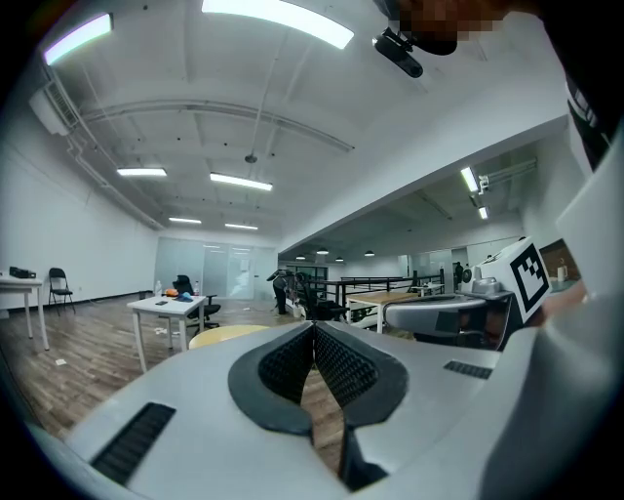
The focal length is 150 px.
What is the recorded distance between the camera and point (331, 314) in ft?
5.747

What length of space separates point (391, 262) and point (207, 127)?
9197mm

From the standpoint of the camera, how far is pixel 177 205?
4.630 metres

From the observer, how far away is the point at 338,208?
283.7 centimetres

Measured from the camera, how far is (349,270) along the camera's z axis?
25.013ft

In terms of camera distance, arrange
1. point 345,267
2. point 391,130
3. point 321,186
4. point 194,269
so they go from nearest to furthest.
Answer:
point 391,130 → point 321,186 → point 194,269 → point 345,267

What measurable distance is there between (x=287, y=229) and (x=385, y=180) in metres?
4.472

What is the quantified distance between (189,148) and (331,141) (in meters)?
3.160

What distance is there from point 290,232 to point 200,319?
4185mm

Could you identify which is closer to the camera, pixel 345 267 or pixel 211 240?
pixel 211 240

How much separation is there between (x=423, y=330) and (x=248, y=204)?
246.29 inches

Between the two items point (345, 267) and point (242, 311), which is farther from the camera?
point (345, 267)

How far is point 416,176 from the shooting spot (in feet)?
4.728

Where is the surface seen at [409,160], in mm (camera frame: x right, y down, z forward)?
(1224, -1120, 1516)

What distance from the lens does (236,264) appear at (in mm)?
6054

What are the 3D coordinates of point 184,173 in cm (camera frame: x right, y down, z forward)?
(-364.9, -215.5, 315.5)

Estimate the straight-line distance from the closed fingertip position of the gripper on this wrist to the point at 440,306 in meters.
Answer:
0.121

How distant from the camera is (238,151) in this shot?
276.4 cm

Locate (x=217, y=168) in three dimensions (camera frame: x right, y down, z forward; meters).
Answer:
(-2.501, -2.123, 3.227)

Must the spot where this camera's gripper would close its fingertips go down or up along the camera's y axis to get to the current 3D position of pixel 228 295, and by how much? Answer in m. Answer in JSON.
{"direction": "down", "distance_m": 1.943}

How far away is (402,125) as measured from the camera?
59.89 inches

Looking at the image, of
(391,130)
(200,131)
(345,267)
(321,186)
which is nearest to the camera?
(391,130)

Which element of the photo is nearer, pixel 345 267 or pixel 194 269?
pixel 194 269

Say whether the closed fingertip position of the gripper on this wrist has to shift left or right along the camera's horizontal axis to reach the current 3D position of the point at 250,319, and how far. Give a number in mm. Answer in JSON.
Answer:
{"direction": "left", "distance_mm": 1559}

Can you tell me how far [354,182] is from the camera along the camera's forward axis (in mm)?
2450

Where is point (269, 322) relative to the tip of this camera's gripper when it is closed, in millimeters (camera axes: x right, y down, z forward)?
(-1027, 1703, 3101)

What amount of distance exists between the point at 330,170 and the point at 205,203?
16.180ft
